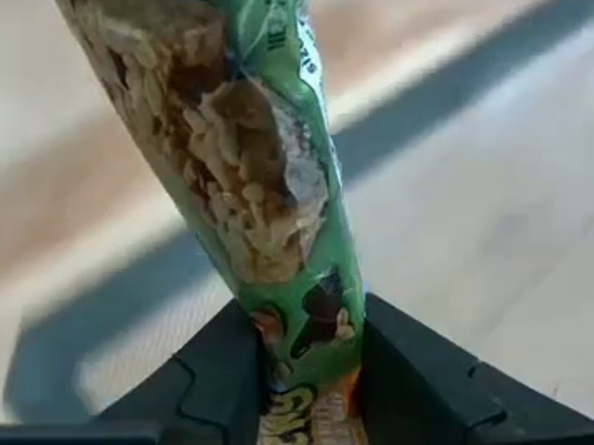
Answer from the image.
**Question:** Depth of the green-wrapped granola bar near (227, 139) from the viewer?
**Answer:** I'd estimate 7.2 cm.

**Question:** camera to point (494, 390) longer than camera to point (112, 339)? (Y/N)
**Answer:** N.

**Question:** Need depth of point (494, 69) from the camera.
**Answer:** Depth: 32.1 cm.

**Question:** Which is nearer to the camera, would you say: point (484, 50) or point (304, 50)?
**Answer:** Point (304, 50) sits closer.

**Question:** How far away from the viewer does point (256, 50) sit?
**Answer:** 6.9 cm.

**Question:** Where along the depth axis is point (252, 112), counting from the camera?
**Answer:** Somewhere near 7.1 cm.

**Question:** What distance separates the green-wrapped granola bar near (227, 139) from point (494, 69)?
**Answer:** My estimate is 29.0 cm.

